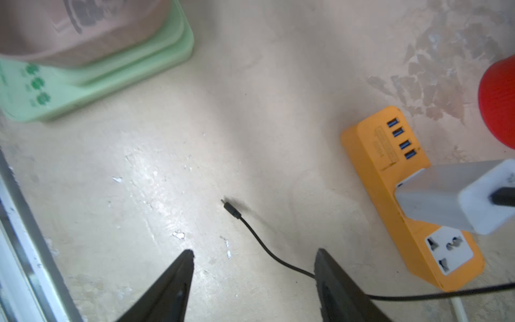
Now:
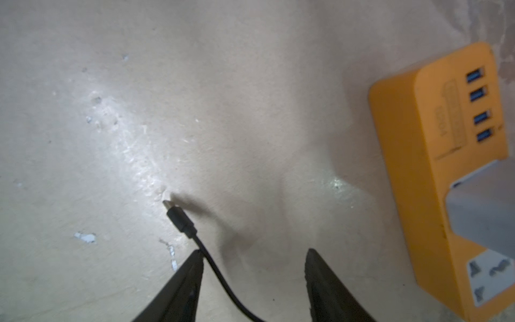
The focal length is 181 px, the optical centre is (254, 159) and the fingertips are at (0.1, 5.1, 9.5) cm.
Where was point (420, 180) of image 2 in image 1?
[378, 185]
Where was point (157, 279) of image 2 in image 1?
[219, 264]
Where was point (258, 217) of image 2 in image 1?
[280, 219]
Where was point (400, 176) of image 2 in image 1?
[369, 185]
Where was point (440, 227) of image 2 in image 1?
[398, 214]
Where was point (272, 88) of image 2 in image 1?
[281, 141]
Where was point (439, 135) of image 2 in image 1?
[379, 156]
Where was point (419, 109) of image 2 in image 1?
[362, 144]
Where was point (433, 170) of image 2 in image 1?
[381, 177]
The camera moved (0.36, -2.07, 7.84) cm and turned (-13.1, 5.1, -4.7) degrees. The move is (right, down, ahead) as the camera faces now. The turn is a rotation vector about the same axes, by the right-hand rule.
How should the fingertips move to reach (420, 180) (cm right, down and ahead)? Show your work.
Match in image 1: (378, 185)
Lens distortion: small
Without the rotation = (378, 185) rotated by (13.1, -5.1, 4.7) degrees = (354, 152)
Shift in x = 354 − 420 = -66 px
Pixels from centre = 354 − 254 = 100 px
Depth = (focal length × move right − pixels from centre × move ahead) ÷ shift = (181 × 0.36 − 100 × 7.84) ÷ (-66) = (65.16 − 784) ÷ (-66) = -718.84 ÷ (-66) = 10.9 cm
Right of the camera = (x − centre x) × depth ÷ focal length = (420 − 254) × 10.9 ÷ 181 = 10.0 cm
Down from the camera = (y − centre y) × depth ÷ focal length = (180 − 159) × 10.9 ÷ 181 = 1.3 cm
Offset = (right, down, depth) − fingertips = (10.0, 1.3, 10.9) − (0.1, 5.1, 9.5) = (9.9, -3.8, 1.4) cm
Between the fingers? no
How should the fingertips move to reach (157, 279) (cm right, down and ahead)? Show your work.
Match in image 1: (219, 264)
Lens distortion: small
Without the rotation = (219, 264) rotated by (13.1, -5.1, 4.7) degrees = (200, 213)
Shift in y = 213 − 279 = -66 px
Pixels from centre = 213 − 159 = 54 px
Depth = (focal length × move down − pixels from centre × move ahead) ÷ shift = (181 × (-2.07) − 54 × 7.84) ÷ (-66) = (-374.67 − 423.36) ÷ (-66) = -798.03 ÷ (-66) = 12.1 cm
Right of the camera ≈ -6.5 cm
Down from the camera ≈ 7.5 cm
Offset = (right, down, depth) − fingertips = (-6.5, 7.5, 12.1) − (0.1, 5.1, 9.5) = (-6.6, 2.4, 2.6) cm
Between the fingers? no
